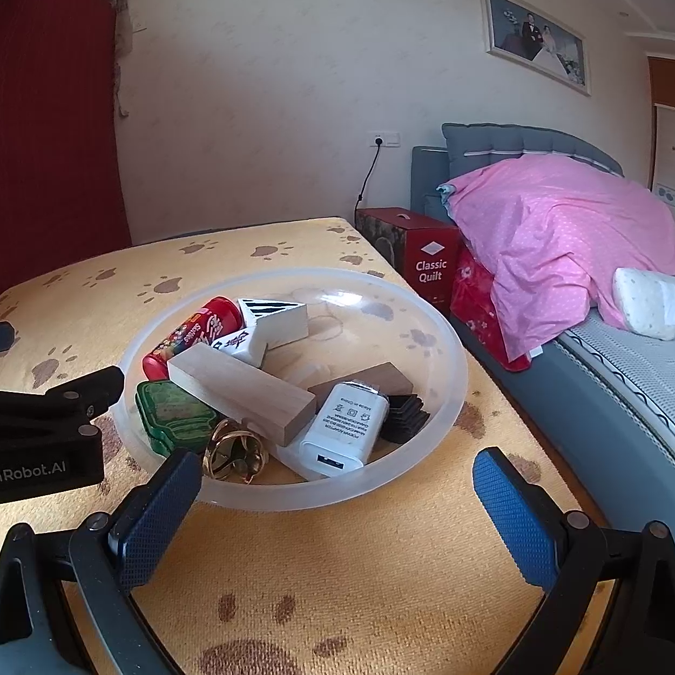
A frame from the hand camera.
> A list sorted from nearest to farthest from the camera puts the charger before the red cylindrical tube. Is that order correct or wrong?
correct
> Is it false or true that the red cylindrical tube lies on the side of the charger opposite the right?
true
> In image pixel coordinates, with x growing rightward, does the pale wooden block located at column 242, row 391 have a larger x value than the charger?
no
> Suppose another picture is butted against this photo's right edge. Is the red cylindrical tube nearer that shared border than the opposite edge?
no
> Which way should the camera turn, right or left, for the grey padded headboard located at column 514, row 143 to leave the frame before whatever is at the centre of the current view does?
left
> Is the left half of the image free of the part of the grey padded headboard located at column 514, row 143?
yes
